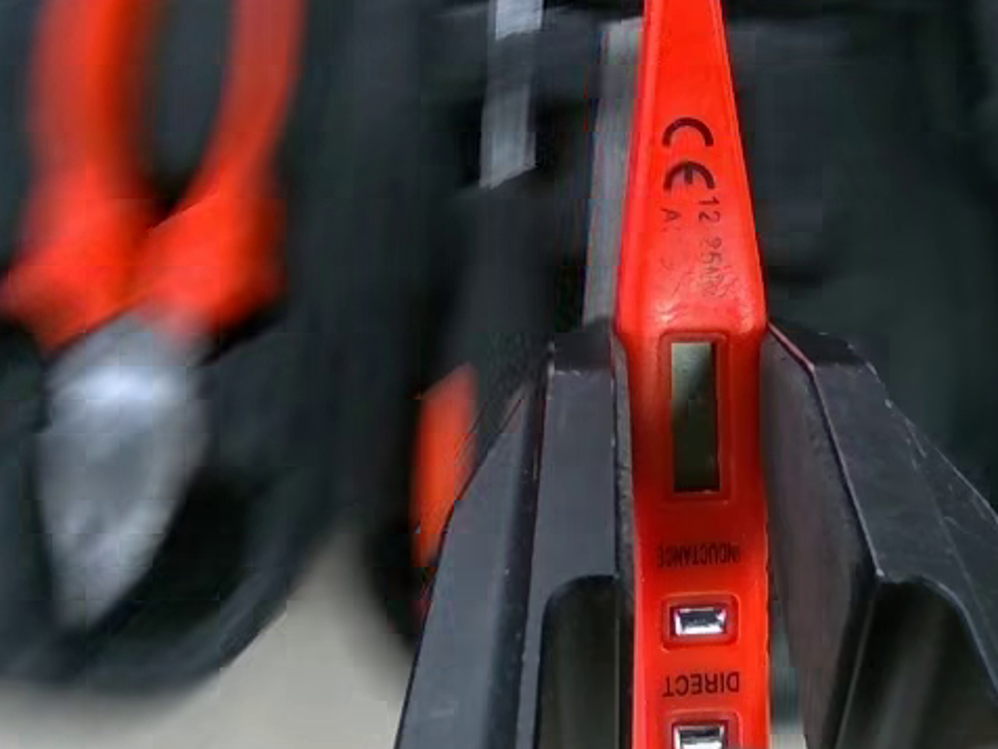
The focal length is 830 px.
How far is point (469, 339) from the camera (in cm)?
15.2
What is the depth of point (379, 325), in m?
0.148
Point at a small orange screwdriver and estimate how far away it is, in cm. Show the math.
Pixel: (683, 216)
Edge pixels: (616, 331), (767, 326)
Size in the image = √((767 − 616)² + (331 − 326)²) = 151 px
Real size ≈ 1.7 cm
Distance = focal length × real size / size in the image = 830 × 1.7 / 151 = 9.3 cm
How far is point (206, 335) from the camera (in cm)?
15.0
